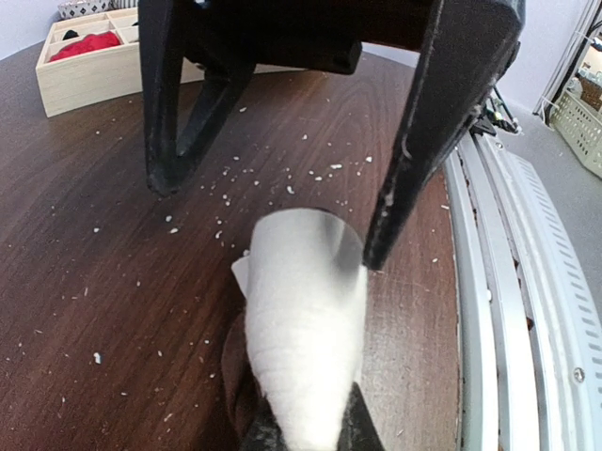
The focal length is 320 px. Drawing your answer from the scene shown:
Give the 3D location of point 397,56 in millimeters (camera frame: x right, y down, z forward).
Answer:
(176, -355, 549)

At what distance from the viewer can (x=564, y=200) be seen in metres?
0.277

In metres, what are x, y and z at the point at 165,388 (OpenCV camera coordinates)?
(-0.055, 0.059, 0.103)

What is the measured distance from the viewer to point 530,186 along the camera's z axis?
0.274 meters

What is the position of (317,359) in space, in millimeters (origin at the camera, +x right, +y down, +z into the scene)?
(2, 30, 72)

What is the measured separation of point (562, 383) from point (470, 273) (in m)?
0.090

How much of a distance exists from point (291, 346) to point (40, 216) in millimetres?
170

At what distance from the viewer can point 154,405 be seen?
0.318ft

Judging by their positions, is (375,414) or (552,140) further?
(552,140)

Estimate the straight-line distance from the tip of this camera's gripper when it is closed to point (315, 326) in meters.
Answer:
0.032

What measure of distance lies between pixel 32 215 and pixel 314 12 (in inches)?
7.27

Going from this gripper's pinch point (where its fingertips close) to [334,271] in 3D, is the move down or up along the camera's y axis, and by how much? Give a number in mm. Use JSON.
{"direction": "up", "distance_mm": 41}

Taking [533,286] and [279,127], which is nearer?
[533,286]

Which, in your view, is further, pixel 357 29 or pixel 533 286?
pixel 533 286

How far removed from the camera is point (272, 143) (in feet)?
0.739

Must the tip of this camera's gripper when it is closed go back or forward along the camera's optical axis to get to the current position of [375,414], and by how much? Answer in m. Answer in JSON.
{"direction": "forward", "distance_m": 0.018}

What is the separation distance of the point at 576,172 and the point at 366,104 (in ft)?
1.149

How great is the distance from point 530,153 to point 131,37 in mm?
510

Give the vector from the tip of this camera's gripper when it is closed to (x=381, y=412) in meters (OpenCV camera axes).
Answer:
(0.028, 0.020, 0.019)

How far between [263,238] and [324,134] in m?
0.167

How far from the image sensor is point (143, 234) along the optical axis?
0.148 meters

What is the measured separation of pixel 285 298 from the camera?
8.5 centimetres

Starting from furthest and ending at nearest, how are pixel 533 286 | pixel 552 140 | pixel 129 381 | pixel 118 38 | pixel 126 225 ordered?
1. pixel 552 140
2. pixel 118 38
3. pixel 533 286
4. pixel 126 225
5. pixel 129 381

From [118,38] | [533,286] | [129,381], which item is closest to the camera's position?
[129,381]

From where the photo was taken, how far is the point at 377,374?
0.124 meters

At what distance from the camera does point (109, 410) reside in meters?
0.090

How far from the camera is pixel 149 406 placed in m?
0.096
